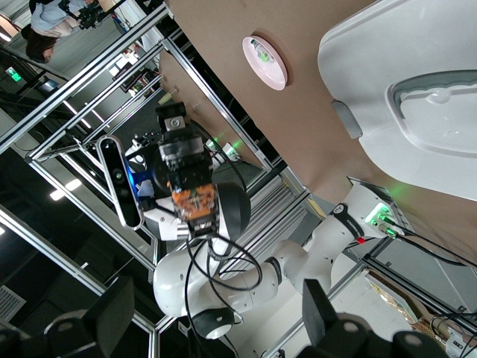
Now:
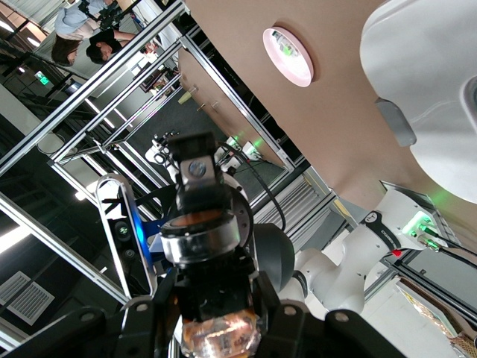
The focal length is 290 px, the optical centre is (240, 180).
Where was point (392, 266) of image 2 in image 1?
[361, 260]
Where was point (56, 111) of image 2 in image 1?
[38, 108]
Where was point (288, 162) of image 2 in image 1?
[266, 162]
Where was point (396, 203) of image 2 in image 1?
[360, 195]
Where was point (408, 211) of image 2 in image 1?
[370, 203]
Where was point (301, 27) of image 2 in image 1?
[276, 38]
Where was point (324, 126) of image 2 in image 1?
[298, 127]
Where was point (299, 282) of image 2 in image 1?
[274, 267]
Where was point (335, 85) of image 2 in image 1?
[305, 89]
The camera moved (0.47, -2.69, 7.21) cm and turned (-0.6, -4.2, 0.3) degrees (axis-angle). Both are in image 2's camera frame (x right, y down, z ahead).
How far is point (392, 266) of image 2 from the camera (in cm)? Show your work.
In image 1: (361, 260)
Lens distortion: small
Corrected for the turn = (361, 260) rotated by (0.6, 4.2, -0.3) degrees = (387, 259)
Shift in y = 259 - 266 = -7 px, too small to triangulate
Depth ≈ 170.4 cm
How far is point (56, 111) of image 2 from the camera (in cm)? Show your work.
In image 1: (38, 108)
Lens distortion: small
Corrected for the turn = (38, 108) rotated by (0.6, 4.2, -0.3) degrees = (67, 109)
Shift in x = 67 - 56 = 11 px
Pixels from centre = 67 - 240 = -173 px
Depth = (focal length * move right - pixels from centre * move ahead) / shift = (290 * 0.47 - (-173) * 7.21) / 11 = (136.3 - (-1247.33)) / 11 = 1383.63 / 11 = 125.8 cm
